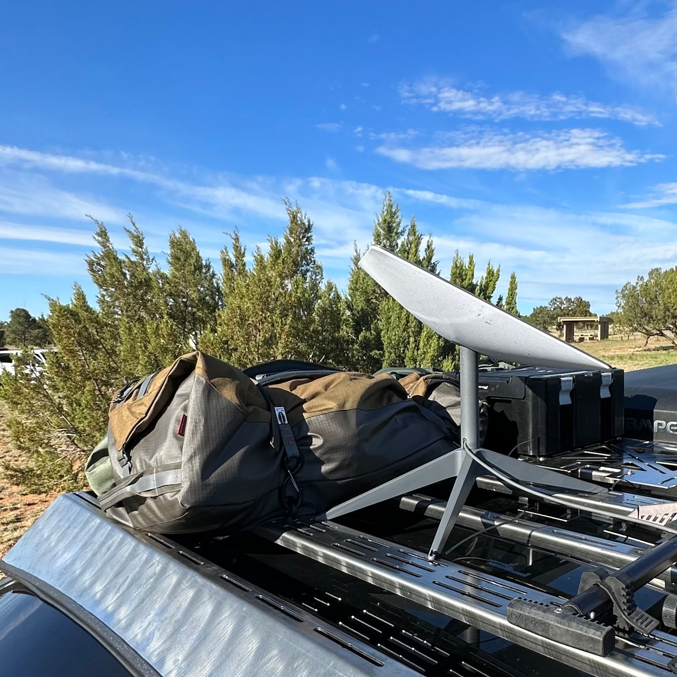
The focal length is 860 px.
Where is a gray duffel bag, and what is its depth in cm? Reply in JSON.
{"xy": [256, 446], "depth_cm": 153.7}
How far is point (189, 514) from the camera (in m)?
1.425
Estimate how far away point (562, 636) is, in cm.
100.9
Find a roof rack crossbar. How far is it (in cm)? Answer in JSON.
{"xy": [491, 614], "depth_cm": 110.5}
